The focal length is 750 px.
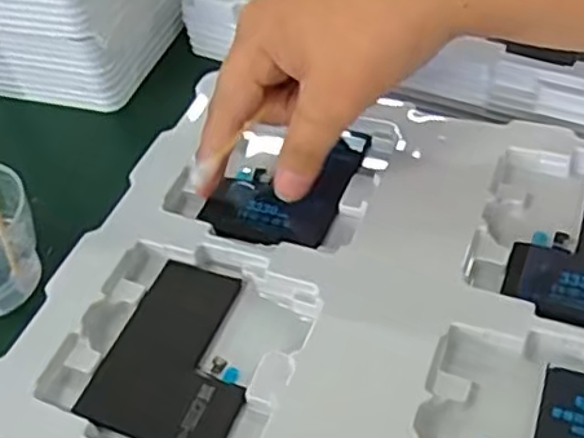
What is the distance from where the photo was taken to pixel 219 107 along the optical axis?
1.045 feet

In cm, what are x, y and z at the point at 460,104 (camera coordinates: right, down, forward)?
(8.5, -5.8, 38.0)

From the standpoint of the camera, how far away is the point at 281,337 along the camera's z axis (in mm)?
298

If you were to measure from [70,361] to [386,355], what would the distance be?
4.94 inches

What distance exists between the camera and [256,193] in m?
0.357

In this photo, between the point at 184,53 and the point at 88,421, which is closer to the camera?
the point at 88,421

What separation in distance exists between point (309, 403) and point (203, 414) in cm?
4.0

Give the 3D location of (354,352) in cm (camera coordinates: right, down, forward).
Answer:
(2.3, 5.0, 28.4)

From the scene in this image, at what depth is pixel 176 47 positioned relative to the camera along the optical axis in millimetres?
469

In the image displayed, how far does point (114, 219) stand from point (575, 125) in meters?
0.219

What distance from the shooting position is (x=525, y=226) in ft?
1.057

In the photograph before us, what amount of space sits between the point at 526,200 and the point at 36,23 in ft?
0.888

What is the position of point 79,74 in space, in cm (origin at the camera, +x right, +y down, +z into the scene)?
(-12.0, -8.2, 42.3)

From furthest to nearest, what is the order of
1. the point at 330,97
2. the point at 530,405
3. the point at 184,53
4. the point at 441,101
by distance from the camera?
the point at 184,53
the point at 441,101
the point at 330,97
the point at 530,405

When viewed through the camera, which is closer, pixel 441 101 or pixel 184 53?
pixel 441 101

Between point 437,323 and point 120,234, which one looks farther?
point 120,234

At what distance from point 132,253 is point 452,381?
14.7 cm

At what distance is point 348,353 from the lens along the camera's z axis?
0.284 m

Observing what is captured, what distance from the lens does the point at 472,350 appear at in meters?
0.292

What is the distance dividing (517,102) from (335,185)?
9.9 centimetres

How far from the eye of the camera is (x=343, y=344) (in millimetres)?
286

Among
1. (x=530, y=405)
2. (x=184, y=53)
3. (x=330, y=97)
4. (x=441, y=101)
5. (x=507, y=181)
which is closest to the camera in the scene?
(x=530, y=405)

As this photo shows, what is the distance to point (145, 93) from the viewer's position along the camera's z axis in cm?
48.5
